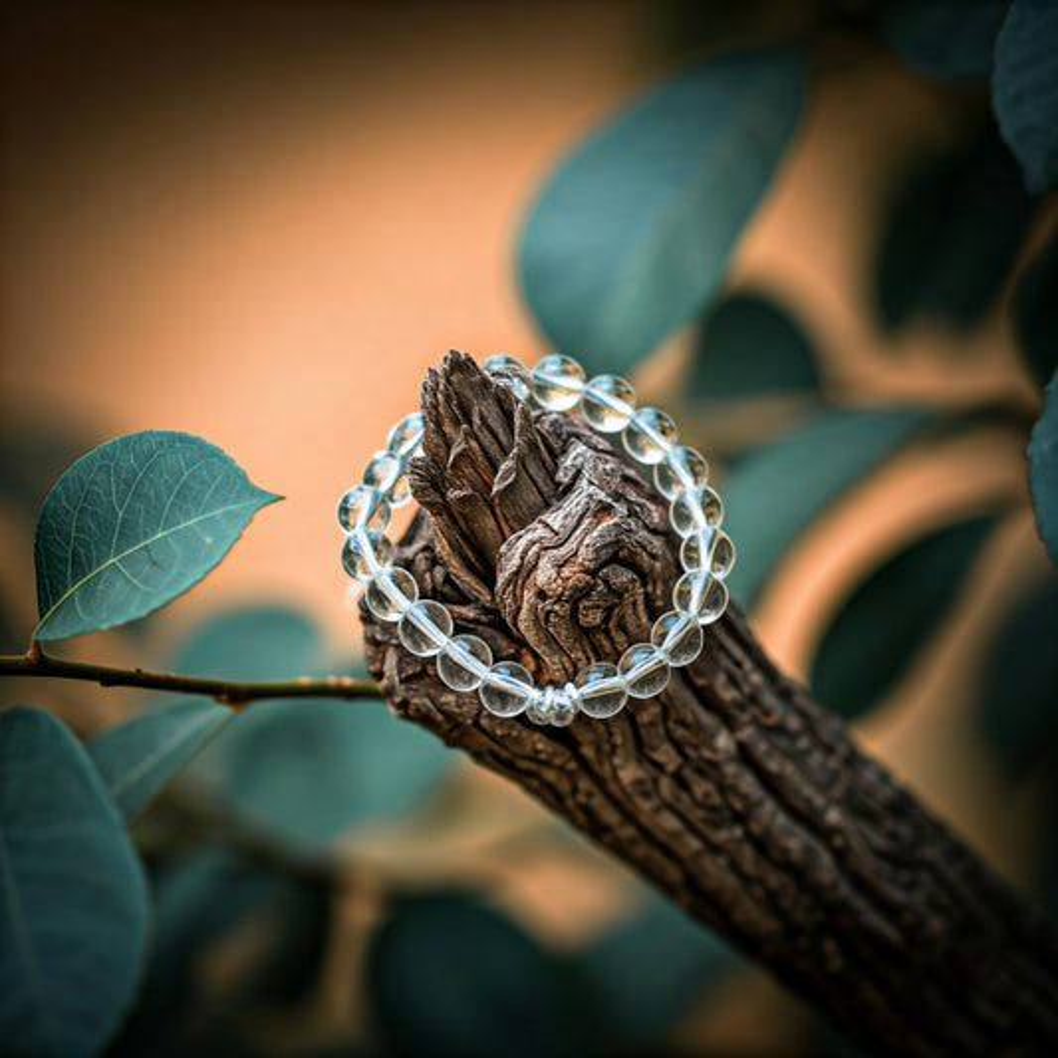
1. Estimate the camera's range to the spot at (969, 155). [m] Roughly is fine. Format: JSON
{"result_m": 0.39}
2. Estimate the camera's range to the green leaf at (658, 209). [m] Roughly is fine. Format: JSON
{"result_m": 0.34}
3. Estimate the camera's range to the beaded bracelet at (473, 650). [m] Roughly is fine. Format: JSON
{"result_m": 0.23}
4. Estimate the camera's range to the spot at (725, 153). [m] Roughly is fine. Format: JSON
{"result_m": 0.34}
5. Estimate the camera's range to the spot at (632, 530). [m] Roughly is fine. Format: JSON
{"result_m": 0.23}
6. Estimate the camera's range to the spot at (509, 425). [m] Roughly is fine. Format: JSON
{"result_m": 0.23}
